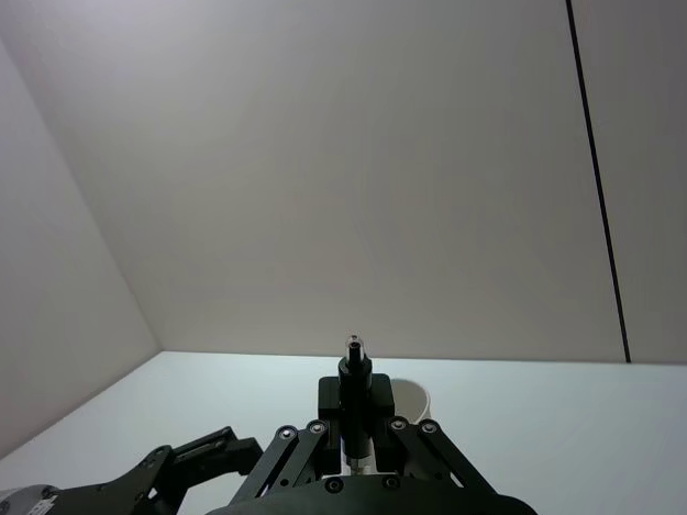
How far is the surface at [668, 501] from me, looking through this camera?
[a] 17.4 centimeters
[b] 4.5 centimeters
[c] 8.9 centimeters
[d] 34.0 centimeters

d

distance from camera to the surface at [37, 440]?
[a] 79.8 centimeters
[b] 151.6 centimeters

a

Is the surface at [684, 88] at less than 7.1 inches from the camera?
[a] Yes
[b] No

b

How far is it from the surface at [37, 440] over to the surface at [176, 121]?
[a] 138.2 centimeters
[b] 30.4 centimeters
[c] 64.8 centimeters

c

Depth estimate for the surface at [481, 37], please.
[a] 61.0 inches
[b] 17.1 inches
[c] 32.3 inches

b

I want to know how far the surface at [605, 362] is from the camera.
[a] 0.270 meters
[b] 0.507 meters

b

